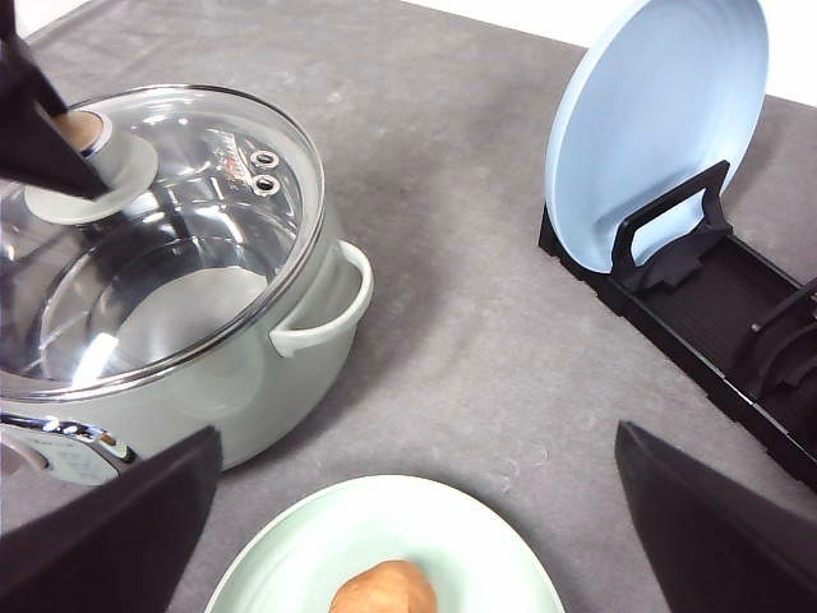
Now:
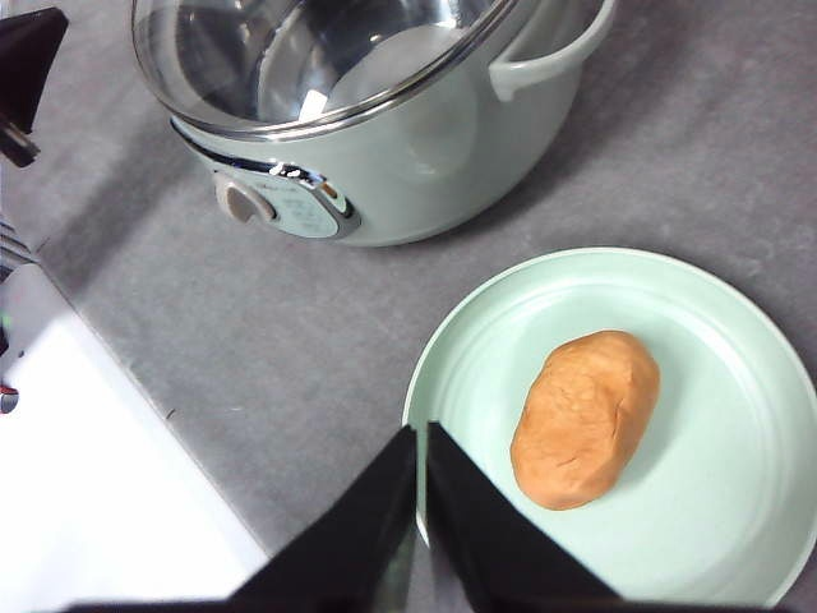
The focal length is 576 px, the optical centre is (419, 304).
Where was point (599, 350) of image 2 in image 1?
[379, 585]
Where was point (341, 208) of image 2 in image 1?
[121, 454]
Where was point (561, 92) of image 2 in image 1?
[339, 341]
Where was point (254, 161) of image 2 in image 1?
[26, 417]
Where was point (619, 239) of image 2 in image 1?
[398, 463]
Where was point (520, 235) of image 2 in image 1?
[310, 463]
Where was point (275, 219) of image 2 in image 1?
[47, 468]
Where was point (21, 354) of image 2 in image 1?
out of view
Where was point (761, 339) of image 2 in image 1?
[515, 552]
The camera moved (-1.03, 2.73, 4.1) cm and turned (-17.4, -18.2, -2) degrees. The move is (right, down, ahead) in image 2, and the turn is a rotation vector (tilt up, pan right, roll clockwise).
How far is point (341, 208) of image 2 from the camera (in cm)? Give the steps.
Match in image 1: (121, 454)
Lens distortion: small
With the camera's turn undone = (121, 454) rotated by (17.4, 18.2, 2) degrees = (330, 263)
Disparity in y = 263 - 208 = 55 px
Pixels from centre = 263 - 304 = -41 px
Depth = (focal length * move down - pixels from centre * move ahead) / disparity = (576 * 2.73 - (-41) * 4.1) / 55 = (1572.48 - (-168.1)) / 55 = 1740.58 / 55 = 31.6 cm
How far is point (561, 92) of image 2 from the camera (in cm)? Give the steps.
Match in image 1: (339, 341)
Lens distortion: small
With the camera's turn undone = (339, 341) rotated by (17.4, 18.2, 2) degrees = (527, 162)
Disparity in y = 162 - 92 = 70 px
Pixels from centre = 162 - 304 = -142 px
Depth = (focal length * move down - pixels from centre * move ahead) / disparity = (576 * 2.73 - (-142) * 4.1) / 70 = (1572.48 - (-582.2)) / 70 = 2154.68 / 70 = 30.8 cm
